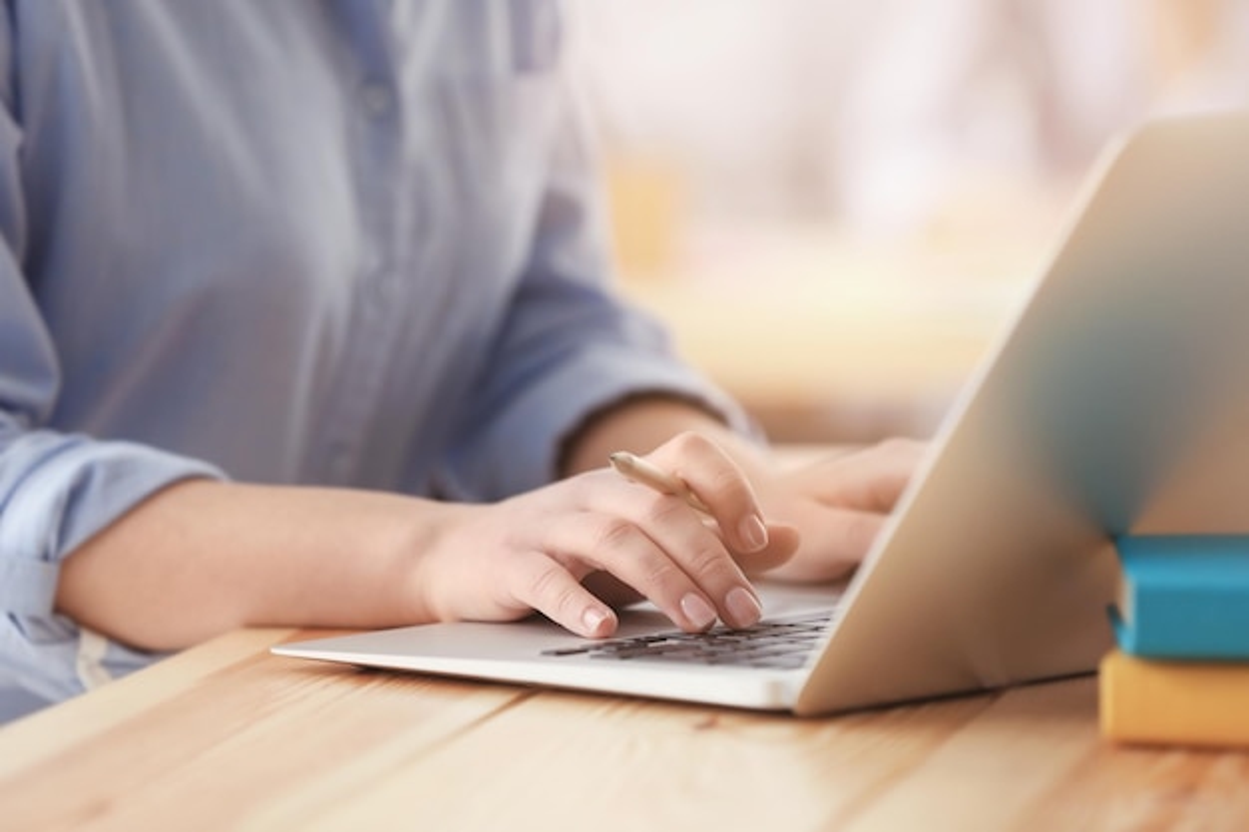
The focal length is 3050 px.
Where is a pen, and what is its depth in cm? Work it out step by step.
Location: (655, 477)
Edges: (609, 455), (709, 509)
Apparent size = √((709 - 609)² + (509 - 455)²) = 114 px
Physical size ≈ 5.3 cm
Distance = focal length · physical size / apparent size = 3050 · 5.3 / 114 = 141.8 cm
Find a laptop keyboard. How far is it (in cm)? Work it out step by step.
Location: (717, 645)
Edges: (543, 655), (821, 637)
Apparent size = √((821 - 543)² + (655 - 637)²) = 279 px
Physical size ≈ 12.3 cm
Distance = focal length · physical size / apparent size = 3050 · 12.3 / 279 = 134.5 cm
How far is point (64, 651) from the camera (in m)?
1.546
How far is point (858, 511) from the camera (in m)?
1.640
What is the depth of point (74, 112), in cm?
173.9
